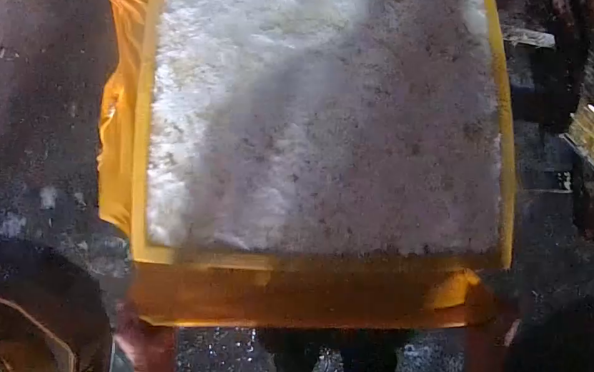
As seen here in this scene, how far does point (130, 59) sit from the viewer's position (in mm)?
624

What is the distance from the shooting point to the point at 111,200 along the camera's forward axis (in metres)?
0.63

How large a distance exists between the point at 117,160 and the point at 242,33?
31.7cm

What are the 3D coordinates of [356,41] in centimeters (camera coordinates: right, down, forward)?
(8.8, -20.7, 52.5)

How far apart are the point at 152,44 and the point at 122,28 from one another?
0.543 ft

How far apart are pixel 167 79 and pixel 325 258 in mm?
341

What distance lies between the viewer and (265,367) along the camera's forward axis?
3.561 ft

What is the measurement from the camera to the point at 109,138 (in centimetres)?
63.6

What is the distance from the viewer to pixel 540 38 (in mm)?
753

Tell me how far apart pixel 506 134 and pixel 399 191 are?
19.9cm

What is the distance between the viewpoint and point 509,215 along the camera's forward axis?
0.51 metres

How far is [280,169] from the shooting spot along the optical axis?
0.52m

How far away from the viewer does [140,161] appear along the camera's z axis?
20.74 inches

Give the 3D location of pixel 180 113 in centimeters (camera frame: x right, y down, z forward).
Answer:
(-16.4, -10.4, 52.6)

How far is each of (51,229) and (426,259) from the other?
1.19m

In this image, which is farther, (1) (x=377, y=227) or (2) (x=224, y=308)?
(2) (x=224, y=308)

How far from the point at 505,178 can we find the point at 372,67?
25.7 cm

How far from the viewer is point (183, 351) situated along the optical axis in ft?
3.67

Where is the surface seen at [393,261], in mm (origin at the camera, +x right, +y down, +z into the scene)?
(135, 103, 518)
